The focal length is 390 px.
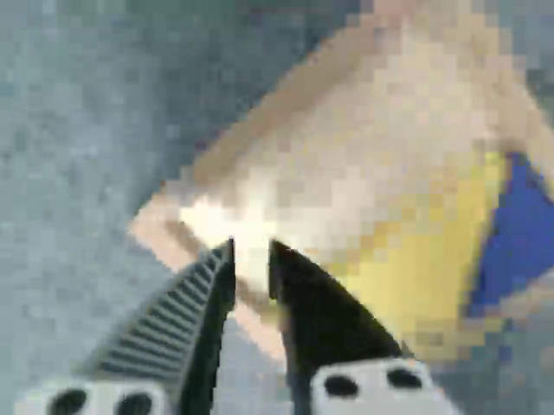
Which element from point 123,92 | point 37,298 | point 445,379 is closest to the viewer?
point 123,92

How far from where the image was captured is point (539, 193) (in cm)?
12.8

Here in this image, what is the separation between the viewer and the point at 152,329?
89 millimetres

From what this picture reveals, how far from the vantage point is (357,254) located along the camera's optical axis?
139 millimetres

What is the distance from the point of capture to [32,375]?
0.548 feet

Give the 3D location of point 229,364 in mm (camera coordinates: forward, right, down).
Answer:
(160, -19, 63)

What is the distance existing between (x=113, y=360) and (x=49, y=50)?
0.300 feet

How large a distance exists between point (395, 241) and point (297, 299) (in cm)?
5.2

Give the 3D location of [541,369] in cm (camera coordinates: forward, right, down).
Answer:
(16.6, 11.3, 6.8)

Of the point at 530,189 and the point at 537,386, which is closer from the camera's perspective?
the point at 530,189

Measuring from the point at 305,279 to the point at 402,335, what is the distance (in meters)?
0.07

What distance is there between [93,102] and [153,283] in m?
0.07

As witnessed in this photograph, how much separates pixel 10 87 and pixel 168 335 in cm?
9.1

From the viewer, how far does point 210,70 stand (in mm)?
117

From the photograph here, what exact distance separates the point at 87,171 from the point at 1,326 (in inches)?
3.10

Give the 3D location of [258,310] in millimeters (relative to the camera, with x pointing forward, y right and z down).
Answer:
(150, -7, 39)

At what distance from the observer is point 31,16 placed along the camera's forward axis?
112mm

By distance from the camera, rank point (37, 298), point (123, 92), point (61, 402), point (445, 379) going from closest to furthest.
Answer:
1. point (61, 402)
2. point (123, 92)
3. point (37, 298)
4. point (445, 379)

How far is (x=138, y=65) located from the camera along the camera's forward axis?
117 mm

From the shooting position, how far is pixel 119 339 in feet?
0.28

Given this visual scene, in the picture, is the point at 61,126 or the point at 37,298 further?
the point at 37,298

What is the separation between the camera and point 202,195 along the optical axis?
0.13 metres
